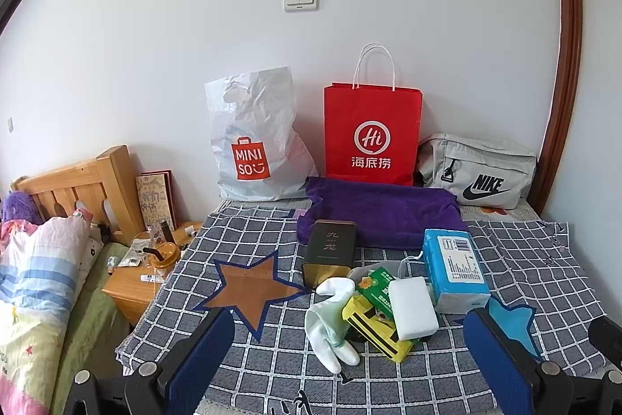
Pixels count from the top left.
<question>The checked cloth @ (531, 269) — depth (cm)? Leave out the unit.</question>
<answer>49.1</answer>
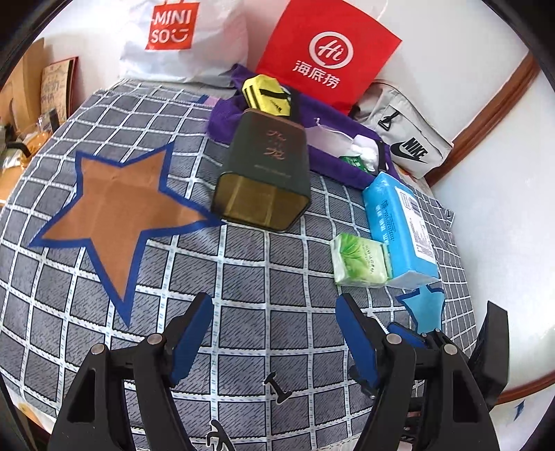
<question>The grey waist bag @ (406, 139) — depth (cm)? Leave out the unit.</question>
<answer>41.6</answer>
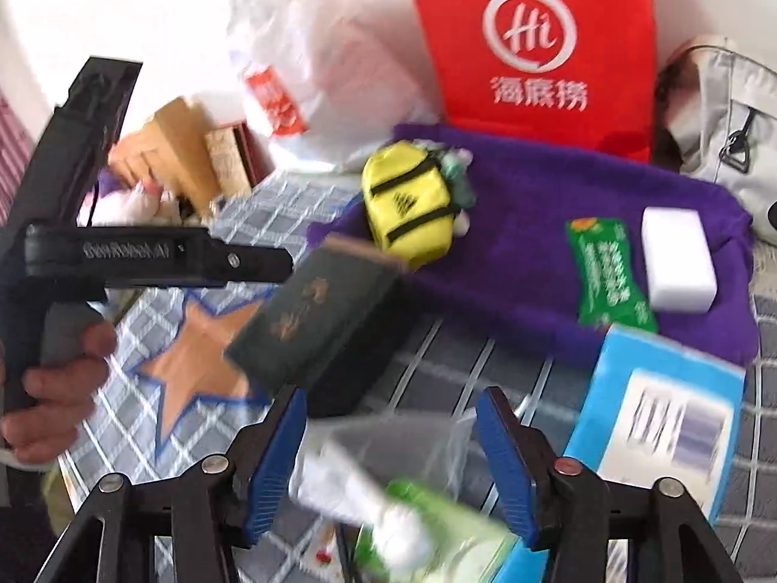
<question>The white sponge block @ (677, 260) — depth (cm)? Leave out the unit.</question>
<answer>20.0</answer>
